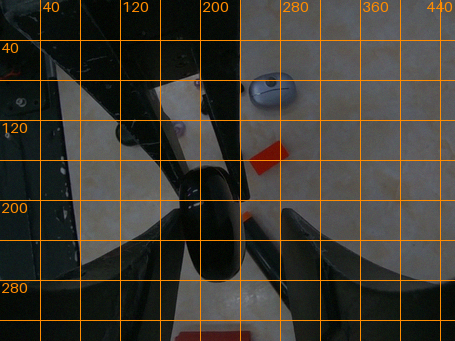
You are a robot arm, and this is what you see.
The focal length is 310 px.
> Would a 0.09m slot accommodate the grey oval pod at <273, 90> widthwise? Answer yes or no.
yes
